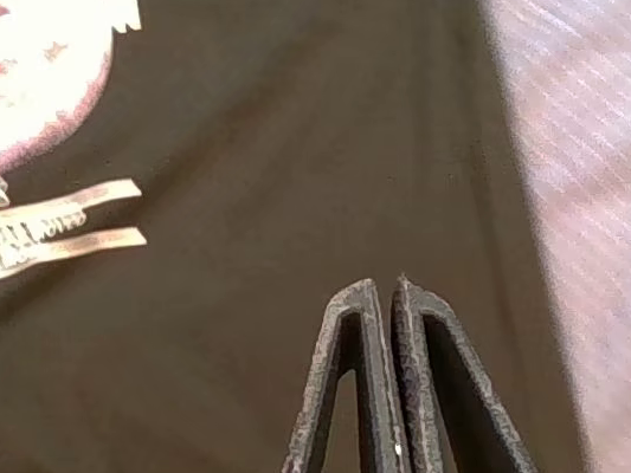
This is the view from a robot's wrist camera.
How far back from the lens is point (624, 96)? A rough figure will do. 13 inches
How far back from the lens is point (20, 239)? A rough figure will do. 15 inches
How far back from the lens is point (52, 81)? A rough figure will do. 16 inches
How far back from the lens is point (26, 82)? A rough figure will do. 16 inches
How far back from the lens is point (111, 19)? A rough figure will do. 15 inches
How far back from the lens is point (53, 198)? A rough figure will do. 15 inches
